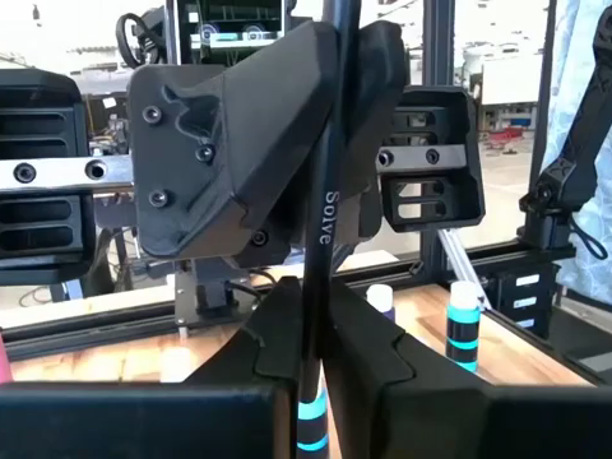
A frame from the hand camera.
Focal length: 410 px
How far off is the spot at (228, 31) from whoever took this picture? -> ~16.4 centimeters.
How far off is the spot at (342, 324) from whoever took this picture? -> ~8.0 centimeters.
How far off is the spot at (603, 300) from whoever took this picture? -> ~212.2 centimeters.
